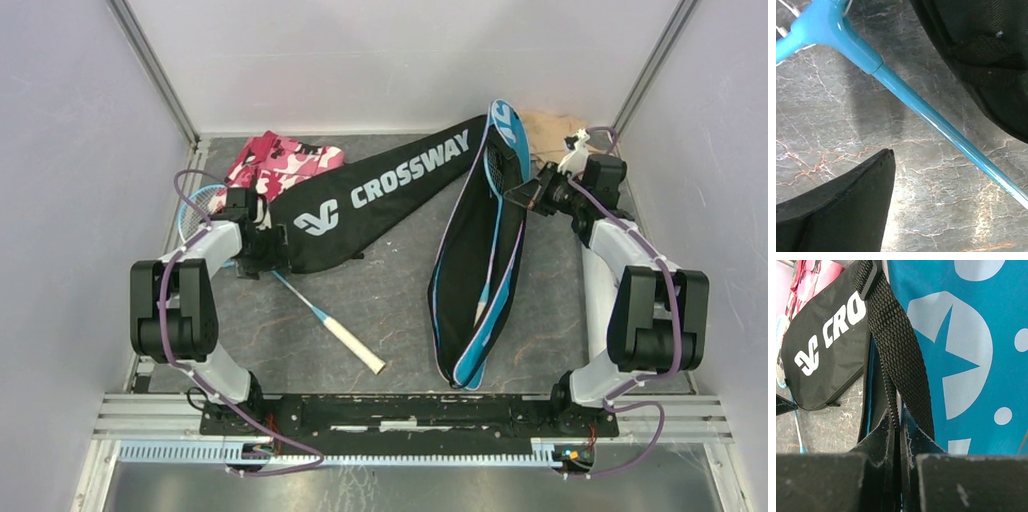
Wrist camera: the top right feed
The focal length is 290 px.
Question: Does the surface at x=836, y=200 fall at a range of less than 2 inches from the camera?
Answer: No.

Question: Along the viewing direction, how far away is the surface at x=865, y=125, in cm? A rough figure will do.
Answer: 16 centimeters, roughly.

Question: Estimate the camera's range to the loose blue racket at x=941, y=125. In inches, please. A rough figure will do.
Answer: Estimated at 6 inches.

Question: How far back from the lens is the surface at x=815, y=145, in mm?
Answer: It's 168 millimeters away.

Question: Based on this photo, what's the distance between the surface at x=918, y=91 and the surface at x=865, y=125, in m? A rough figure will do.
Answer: Best guess: 0.03 meters.

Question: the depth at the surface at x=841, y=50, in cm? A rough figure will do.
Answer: About 12 centimeters.

